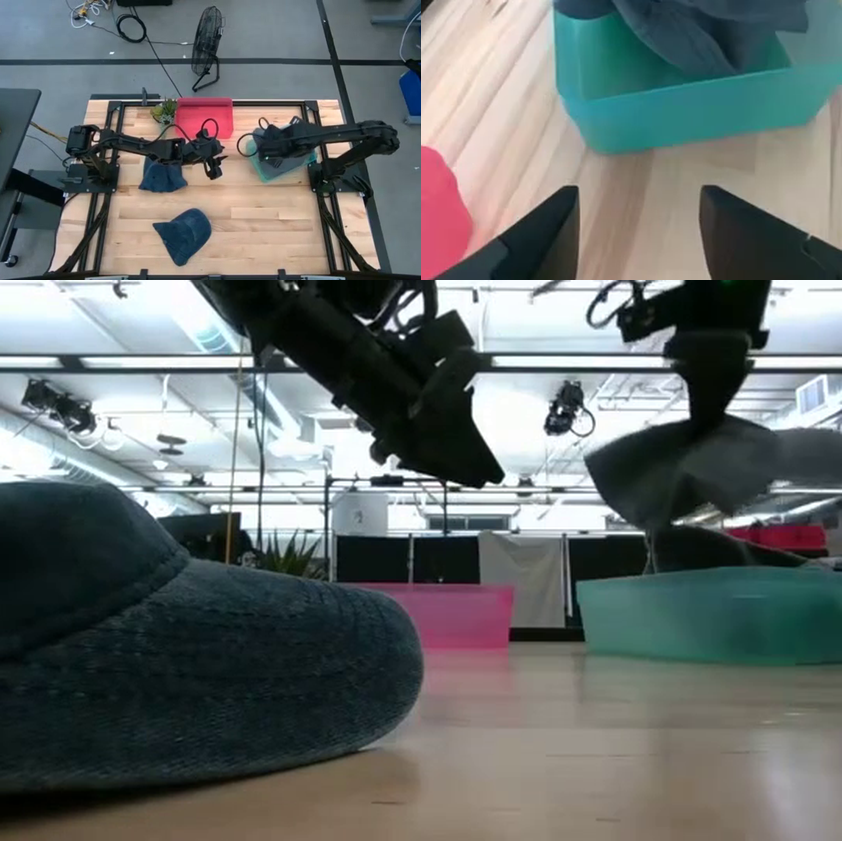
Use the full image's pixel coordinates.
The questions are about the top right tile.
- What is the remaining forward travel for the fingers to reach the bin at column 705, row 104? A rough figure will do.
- I'd say 6 in.
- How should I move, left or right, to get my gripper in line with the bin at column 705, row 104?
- I'd say right.
